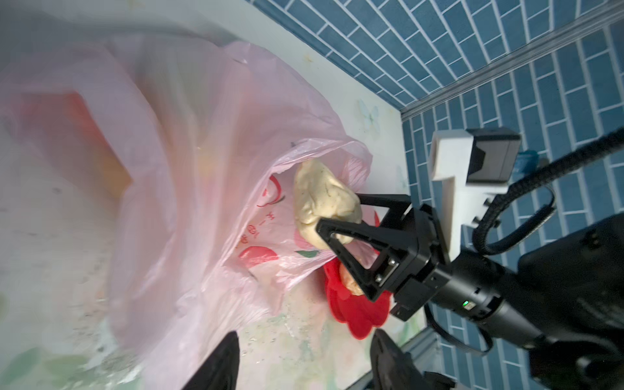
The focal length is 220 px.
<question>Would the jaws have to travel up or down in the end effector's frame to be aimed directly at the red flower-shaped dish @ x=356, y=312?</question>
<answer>down</answer>
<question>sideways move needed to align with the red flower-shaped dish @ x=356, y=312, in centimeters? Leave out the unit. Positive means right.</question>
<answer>+11.7</answer>
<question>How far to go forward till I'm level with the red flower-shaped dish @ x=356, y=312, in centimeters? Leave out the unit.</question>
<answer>26.8</answer>
